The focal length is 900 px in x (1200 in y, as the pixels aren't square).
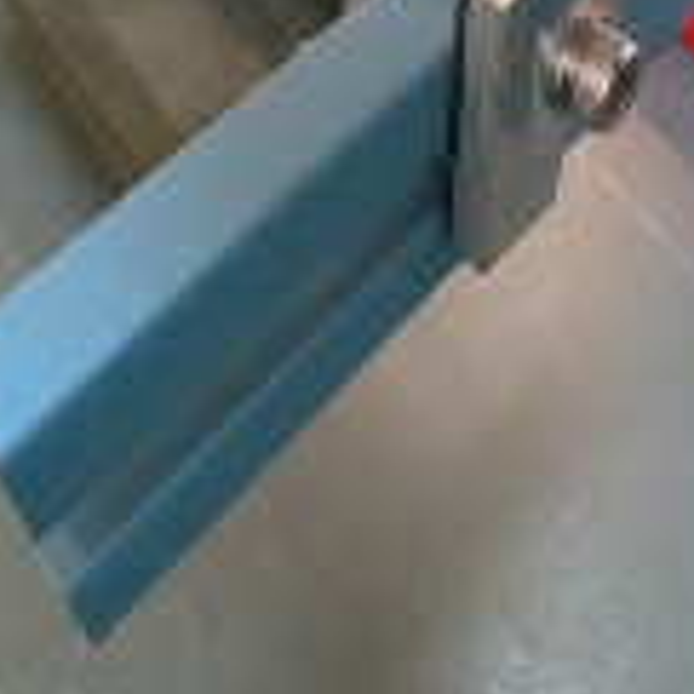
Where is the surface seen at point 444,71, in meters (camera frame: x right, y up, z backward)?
(0.014, 0.030, -0.130)

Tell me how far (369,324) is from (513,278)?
0.454ft

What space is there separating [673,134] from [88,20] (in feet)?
0.663

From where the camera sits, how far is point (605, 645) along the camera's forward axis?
8.93 inches

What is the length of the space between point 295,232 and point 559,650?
0.141 m

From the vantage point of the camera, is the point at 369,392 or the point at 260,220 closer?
the point at 260,220

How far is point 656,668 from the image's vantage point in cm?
22.4

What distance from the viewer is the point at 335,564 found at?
0.238 meters

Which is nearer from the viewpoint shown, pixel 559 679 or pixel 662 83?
pixel 559 679

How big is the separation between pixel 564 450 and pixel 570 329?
1.24 inches

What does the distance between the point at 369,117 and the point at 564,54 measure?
0.088 feet

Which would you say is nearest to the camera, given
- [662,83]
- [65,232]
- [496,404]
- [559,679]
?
[559,679]

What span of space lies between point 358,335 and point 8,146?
19.8cm

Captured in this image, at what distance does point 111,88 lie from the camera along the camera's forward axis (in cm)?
27.7

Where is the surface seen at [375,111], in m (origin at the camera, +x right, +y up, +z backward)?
(0.004, 0.024, -0.123)

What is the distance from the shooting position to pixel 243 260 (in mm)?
113

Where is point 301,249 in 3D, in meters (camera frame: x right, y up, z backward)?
(-0.006, 0.010, -0.122)

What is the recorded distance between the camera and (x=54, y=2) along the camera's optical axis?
0.297 metres

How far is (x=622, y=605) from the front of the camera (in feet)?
0.759

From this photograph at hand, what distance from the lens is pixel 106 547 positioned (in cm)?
12.6

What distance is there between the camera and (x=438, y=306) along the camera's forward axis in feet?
0.891

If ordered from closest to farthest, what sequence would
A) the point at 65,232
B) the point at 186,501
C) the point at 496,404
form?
the point at 186,501
the point at 496,404
the point at 65,232

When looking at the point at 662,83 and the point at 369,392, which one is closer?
the point at 369,392
